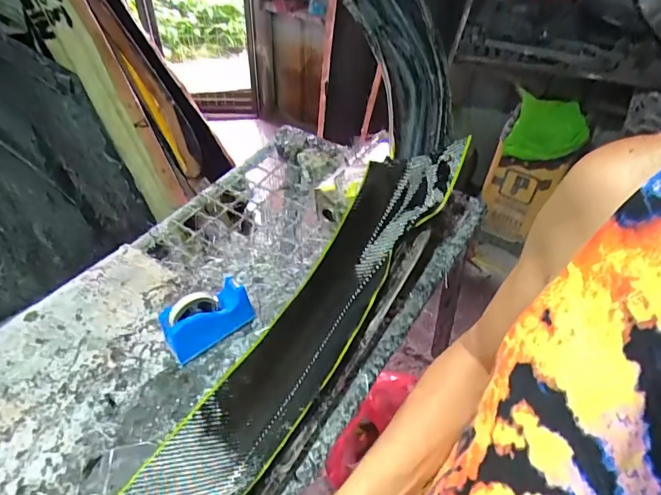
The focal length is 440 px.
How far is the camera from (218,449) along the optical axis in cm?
63.3

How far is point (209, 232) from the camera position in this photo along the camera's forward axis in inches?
41.08

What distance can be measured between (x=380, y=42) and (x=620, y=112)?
1.403 m

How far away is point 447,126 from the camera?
96.6 cm

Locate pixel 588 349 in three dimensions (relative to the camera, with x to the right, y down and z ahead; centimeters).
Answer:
(13.8, 5.5, 23.6)

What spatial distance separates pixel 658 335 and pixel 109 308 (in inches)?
35.43

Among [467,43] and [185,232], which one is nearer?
[185,232]

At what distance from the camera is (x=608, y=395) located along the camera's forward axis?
219mm

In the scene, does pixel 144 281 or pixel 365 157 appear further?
pixel 365 157

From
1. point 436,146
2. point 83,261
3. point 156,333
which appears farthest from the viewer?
point 83,261

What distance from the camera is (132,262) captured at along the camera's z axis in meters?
0.957

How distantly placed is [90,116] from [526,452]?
172.4 centimetres

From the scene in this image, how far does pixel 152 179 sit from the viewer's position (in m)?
1.668

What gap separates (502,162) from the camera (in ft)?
6.023

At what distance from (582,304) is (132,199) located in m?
1.722

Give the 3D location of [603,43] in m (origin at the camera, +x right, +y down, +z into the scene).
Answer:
(0.851, -0.639, 1.377)

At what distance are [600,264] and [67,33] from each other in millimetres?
1753

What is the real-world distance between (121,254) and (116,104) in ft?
2.850

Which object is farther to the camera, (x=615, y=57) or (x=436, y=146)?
(x=615, y=57)

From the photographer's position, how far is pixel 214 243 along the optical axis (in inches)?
40.40

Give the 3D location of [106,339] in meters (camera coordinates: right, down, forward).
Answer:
(-0.420, 0.174, 0.830)

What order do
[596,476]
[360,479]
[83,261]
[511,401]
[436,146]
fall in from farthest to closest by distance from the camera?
[83,261] → [436,146] → [360,479] → [511,401] → [596,476]

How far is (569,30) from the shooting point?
141.7 cm
